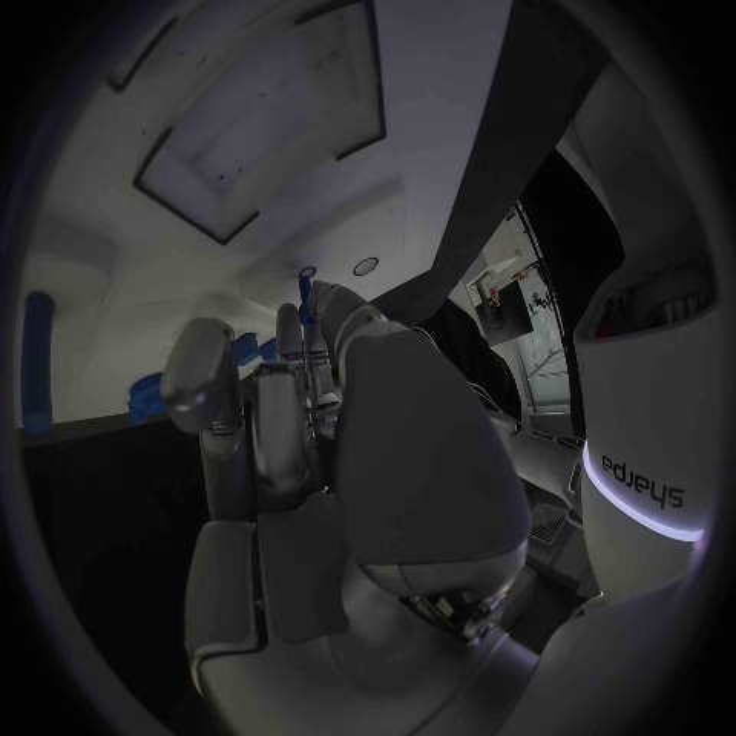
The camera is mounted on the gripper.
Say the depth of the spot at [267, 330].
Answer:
Depth: 7 in.
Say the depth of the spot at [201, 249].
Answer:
Depth: 3 in.
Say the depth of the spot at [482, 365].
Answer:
Depth: 50 in.
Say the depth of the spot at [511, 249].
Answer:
Depth: 53 in.
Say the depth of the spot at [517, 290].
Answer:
Depth: 52 in.
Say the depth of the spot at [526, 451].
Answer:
Depth: 15 in.
